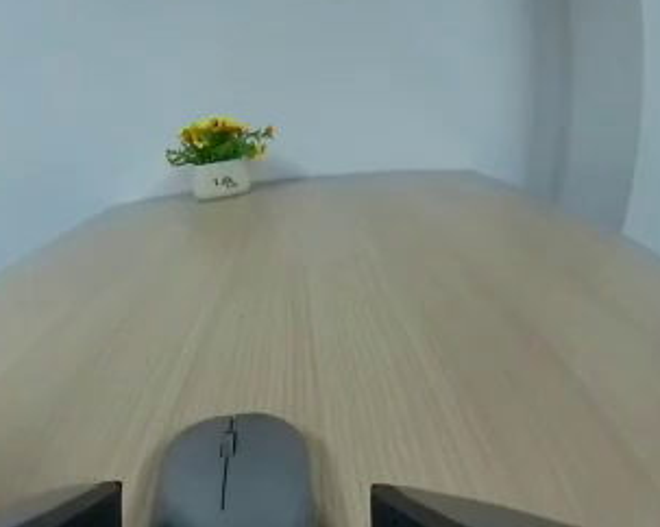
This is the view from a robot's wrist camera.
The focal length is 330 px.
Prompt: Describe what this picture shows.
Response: A computer mouse and a small potted plant sit on a wooden surface in front of a pale wall, with two dark gripper fingers at the bottom edge.

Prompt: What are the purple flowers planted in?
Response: The flowers are yellow, not purple, and they are in a small white pot.

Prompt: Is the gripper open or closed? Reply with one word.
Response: Open

Prompt: Find the depth of the spot at pixel (188, 62). No need to be exact.
Response: 72 centimetres

Prompt: How far does the camera sit from the light wooden table at (536, 347)? No need to be exact.
Response: 20 centimetres

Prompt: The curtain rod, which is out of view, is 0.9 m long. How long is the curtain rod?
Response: The curtain rod is 0.9 m long.

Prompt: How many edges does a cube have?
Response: Twelve edges

